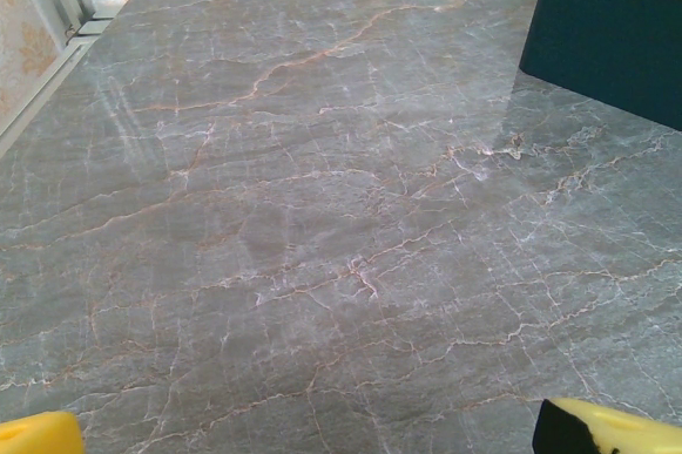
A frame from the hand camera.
The side-to-side move that centers the gripper on the dark teal box seen at (605, 35) is 15.3 cm right.
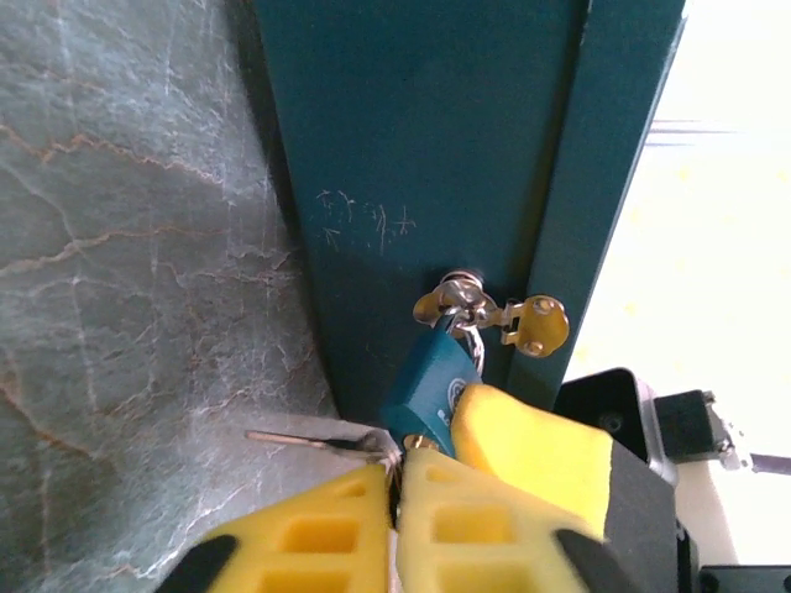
The side-to-side move that centers the gripper on the padlock seen at (438, 370) is 0.9 cm right.
